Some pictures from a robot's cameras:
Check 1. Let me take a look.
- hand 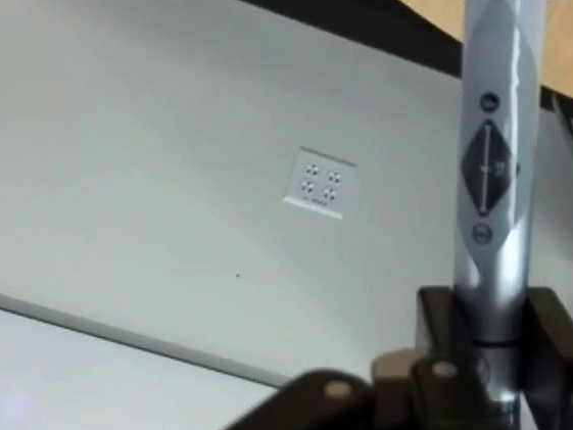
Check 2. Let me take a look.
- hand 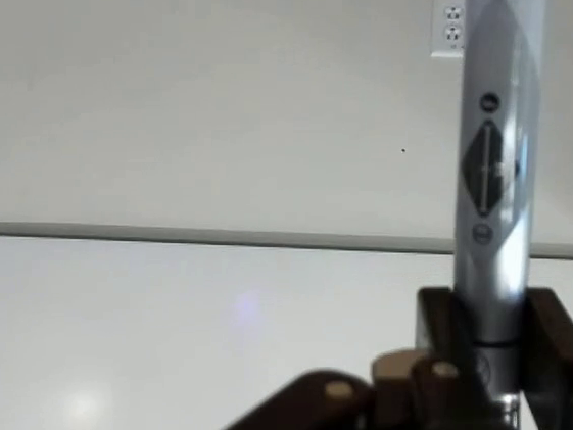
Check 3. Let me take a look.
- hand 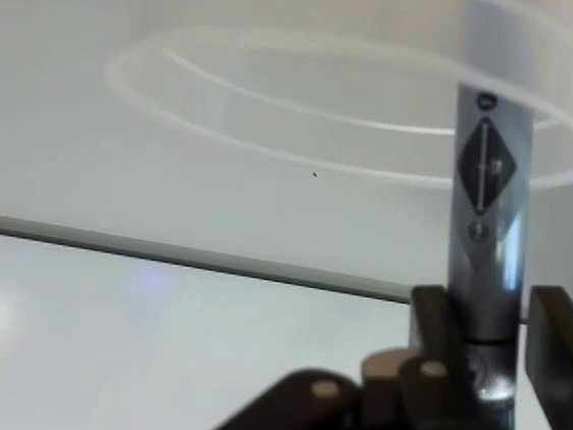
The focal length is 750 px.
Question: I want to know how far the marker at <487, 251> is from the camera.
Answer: Roughly 0.15 metres.

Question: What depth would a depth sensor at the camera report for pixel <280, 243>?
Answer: Roughly 1.19 metres.

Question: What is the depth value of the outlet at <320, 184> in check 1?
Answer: Roughly 1.40 metres.

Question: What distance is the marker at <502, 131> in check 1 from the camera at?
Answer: Roughly 0.14 metres.

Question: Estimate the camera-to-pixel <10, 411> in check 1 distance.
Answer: Roughly 1.20 metres.

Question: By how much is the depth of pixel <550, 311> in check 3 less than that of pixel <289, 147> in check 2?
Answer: 1.13 metres.

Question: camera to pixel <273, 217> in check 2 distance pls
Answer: Roughly 1.28 metres.

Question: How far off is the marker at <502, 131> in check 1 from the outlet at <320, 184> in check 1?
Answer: Roughly 1.25 metres.

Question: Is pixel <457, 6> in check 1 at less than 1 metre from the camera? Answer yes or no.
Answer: Yes.

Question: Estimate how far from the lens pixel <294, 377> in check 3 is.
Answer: Roughly 0.12 metres.

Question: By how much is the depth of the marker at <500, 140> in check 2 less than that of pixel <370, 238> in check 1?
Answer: 1.24 metres.

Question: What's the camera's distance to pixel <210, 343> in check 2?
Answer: Roughly 1.25 metres.

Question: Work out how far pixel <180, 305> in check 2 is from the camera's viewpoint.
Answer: Roughly 1.28 metres.

